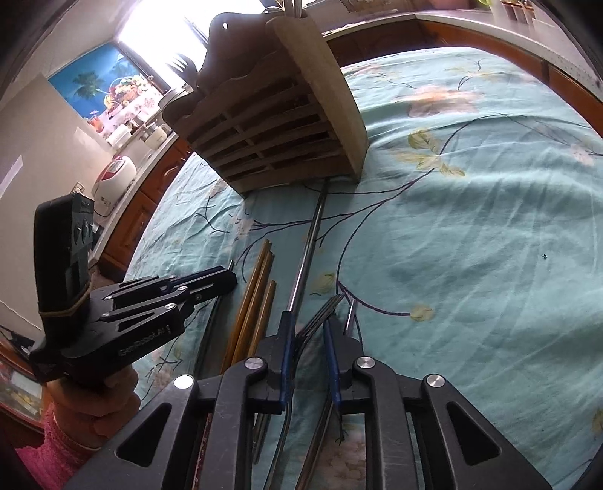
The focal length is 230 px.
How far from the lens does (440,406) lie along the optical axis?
0.174ft

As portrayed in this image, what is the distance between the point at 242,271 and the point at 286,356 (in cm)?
10.4

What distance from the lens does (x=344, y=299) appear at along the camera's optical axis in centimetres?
12.4

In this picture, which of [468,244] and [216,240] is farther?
[216,240]

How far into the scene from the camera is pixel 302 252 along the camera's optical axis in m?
0.15

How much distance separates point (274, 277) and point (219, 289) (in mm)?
44

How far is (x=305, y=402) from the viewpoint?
103 mm

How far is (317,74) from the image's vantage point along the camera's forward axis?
110mm

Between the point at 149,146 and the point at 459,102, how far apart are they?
1.69 m

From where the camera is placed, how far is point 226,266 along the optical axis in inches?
7.43

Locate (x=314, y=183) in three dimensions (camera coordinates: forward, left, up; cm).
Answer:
(18.5, -0.7, 6.2)

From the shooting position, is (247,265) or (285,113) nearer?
(285,113)

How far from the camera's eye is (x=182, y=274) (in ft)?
0.73

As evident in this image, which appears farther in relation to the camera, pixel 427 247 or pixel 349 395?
pixel 427 247

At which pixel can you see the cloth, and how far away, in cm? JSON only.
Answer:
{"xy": [470, 233], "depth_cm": 10.1}

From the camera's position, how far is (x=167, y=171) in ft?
3.20

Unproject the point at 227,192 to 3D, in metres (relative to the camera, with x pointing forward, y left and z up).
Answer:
(0.257, 0.093, 0.077)

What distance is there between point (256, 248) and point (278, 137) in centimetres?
8.7
